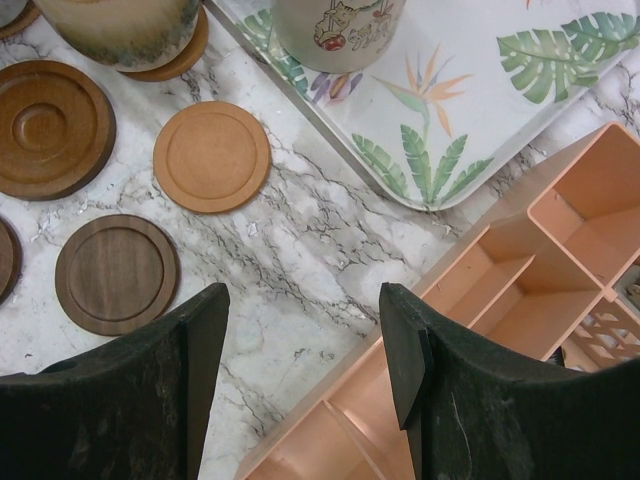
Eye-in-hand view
Query: How far is the leaf-patterned tray from where the picture was taken (centimeters)?
Result: around 32.3 cm
Query: How wide does the coaster at column 212, row 152 measure (centimeters)?
Result: around 8.9 cm
Query: Q: distance between the leaf-patterned tray at column 474, row 75 and the coaster at column 212, row 152 (centimeters)?
Result: around 22.2 cm
